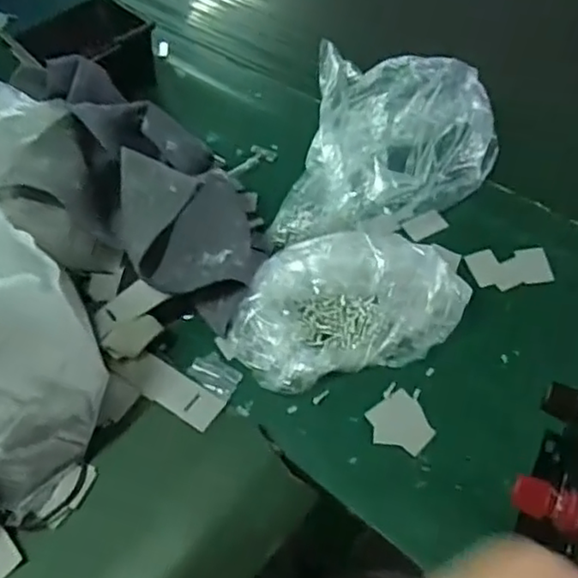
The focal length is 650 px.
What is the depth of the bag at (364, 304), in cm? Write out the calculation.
Edge pixels: (227, 345), (467, 284)
Physical size ≈ 17.7 cm
Apparent size = √((467 - 227)² + (345 - 284)²) = 248 px
Depth = focal length · physical size / apparent size = 650 · 17.7 / 248 = 46.4 cm
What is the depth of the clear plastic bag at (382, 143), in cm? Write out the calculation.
Edge pixels: (273, 242), (476, 70)
Physical size ≈ 22.0 cm
Apparent size = √((476 - 273)² + (242 - 70)²) = 266 px
Depth = focal length · physical size / apparent size = 650 · 22.0 / 266 = 53.8 cm
